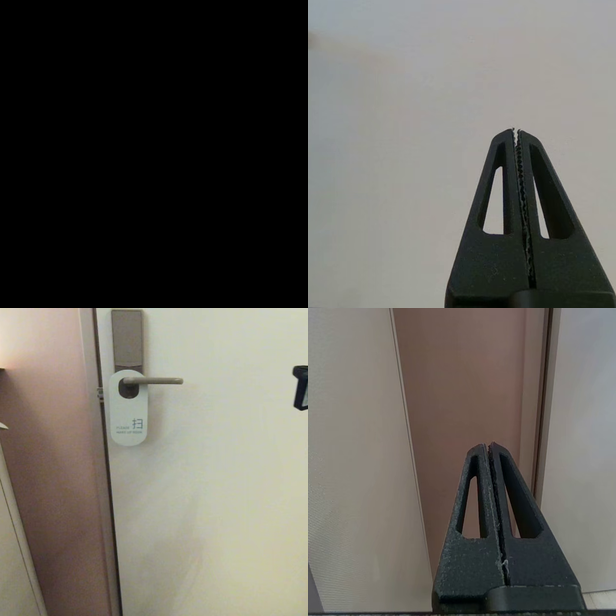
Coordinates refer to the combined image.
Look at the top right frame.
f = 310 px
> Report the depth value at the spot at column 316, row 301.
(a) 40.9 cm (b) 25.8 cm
(a) 40.9 cm
